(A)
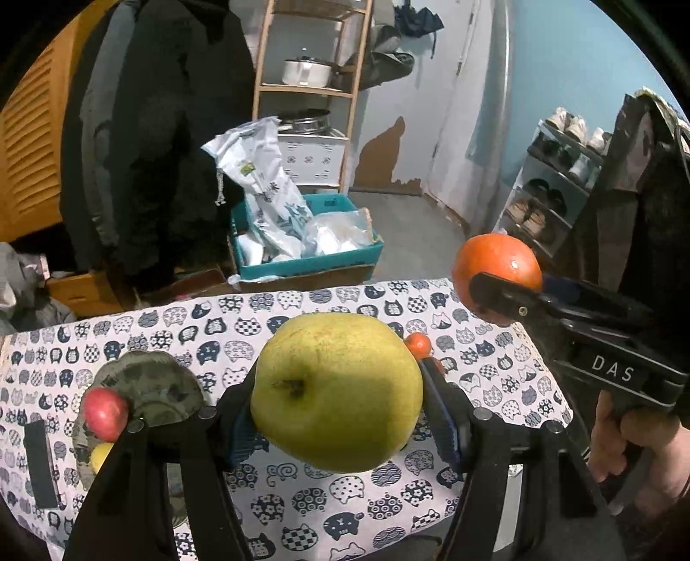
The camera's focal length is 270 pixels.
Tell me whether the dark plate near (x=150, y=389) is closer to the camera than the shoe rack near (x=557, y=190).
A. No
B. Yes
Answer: B
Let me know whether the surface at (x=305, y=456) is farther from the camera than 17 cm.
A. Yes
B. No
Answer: B
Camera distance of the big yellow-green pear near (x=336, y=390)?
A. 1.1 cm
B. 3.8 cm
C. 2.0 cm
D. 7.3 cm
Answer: D
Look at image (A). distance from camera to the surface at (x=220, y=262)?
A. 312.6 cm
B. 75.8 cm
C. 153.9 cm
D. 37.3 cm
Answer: B
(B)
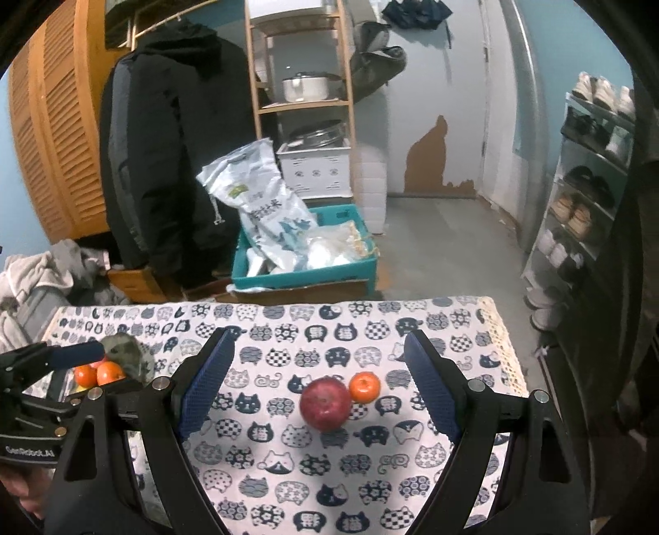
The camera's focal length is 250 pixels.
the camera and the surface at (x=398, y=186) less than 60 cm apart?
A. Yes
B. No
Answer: B
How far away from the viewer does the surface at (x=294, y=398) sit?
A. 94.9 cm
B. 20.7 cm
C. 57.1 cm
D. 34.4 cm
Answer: D
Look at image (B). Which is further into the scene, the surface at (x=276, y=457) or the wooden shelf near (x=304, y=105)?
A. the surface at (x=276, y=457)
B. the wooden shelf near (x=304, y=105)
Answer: B
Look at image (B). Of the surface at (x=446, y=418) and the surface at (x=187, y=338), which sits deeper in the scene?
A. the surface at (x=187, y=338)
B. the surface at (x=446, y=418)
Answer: A
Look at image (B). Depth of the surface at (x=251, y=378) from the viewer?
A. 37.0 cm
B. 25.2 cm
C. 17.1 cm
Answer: A
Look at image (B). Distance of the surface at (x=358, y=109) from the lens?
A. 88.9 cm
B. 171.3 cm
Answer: A
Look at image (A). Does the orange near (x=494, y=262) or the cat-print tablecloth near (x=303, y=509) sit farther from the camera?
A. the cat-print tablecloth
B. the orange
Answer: A
